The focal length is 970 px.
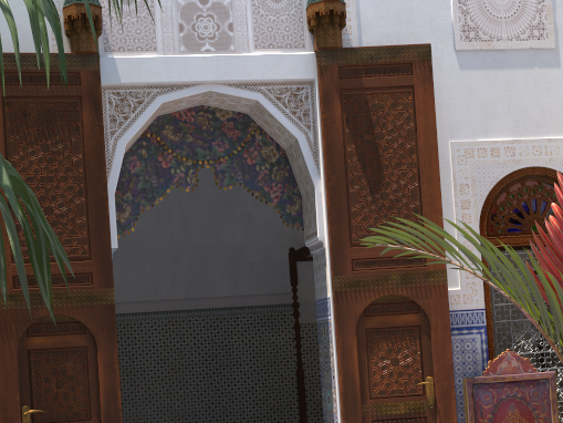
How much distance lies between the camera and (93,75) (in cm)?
471

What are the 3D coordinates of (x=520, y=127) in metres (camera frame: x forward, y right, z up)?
(5.26, 1.23, 0.42)

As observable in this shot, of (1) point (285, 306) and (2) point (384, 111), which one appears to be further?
(1) point (285, 306)

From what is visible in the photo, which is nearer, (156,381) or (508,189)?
(508,189)

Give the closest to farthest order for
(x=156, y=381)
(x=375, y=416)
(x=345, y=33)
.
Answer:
(x=375, y=416)
(x=345, y=33)
(x=156, y=381)

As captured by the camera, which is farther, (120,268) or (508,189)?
(120,268)

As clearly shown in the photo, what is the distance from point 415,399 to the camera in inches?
189

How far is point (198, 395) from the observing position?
7396 millimetres

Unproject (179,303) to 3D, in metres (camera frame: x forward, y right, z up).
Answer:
(7.48, -0.79, -0.72)

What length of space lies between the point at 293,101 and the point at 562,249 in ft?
5.02

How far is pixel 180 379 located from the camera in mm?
7386

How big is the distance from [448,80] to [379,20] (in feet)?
1.53

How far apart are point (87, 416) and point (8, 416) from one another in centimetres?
37

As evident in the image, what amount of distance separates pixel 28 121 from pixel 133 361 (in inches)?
124

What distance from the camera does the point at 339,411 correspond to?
4.79 m

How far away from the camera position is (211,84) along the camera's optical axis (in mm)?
4926

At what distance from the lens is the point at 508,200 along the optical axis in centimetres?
520

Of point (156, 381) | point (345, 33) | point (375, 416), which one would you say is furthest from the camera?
point (156, 381)

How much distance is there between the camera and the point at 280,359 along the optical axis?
759 centimetres

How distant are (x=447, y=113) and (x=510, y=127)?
0.35 m

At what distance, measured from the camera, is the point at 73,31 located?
4.72 meters

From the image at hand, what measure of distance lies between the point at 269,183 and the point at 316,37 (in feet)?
2.54

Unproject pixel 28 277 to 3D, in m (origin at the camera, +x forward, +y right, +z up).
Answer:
(4.46, -1.19, -0.30)
